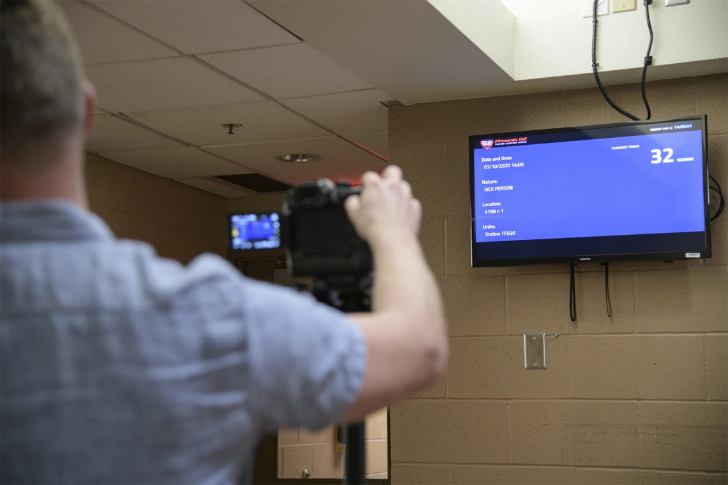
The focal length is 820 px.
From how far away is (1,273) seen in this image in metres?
0.63

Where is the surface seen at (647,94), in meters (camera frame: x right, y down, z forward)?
(1.16, -0.61, 3.36)

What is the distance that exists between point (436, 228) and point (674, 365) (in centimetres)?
113

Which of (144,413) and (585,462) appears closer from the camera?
(144,413)

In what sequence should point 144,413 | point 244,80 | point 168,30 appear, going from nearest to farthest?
point 144,413, point 168,30, point 244,80

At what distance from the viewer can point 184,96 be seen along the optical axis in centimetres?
368

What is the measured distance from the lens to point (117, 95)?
365 centimetres

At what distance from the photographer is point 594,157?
321 centimetres

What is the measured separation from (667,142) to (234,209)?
3.62 meters

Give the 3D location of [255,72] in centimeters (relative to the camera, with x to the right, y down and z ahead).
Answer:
(-45, -70, 335)

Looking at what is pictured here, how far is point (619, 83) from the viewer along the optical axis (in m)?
3.39

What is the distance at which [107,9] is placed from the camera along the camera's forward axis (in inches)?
106

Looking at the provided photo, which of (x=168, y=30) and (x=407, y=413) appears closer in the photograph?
(x=168, y=30)

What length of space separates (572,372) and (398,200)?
2.70m

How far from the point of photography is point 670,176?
10.1ft

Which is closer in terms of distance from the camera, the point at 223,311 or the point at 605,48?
the point at 223,311

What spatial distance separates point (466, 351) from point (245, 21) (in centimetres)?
165

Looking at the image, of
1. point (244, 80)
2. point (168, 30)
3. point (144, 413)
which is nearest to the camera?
point (144, 413)

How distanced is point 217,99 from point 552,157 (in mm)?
1531

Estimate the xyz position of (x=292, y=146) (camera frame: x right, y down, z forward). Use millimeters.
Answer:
(-403, -540, 4594)

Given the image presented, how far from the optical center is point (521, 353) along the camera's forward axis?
11.3ft

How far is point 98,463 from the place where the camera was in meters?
0.62

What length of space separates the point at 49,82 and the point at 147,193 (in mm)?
4733
